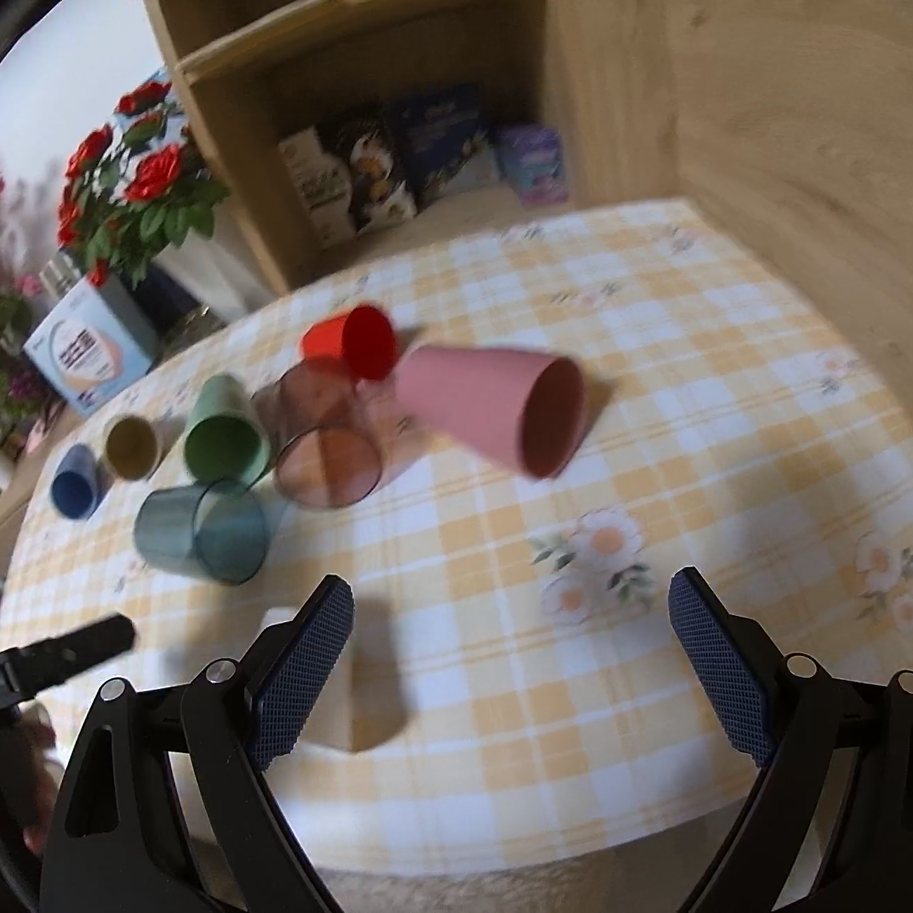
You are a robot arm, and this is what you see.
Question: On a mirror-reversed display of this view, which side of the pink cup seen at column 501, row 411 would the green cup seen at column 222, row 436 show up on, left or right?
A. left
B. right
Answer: B.

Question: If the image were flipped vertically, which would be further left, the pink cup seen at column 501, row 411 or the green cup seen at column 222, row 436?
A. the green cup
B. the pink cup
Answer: A.

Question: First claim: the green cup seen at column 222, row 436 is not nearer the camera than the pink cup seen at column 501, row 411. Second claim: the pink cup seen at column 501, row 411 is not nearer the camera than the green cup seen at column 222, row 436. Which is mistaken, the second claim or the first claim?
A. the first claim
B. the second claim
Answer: B.

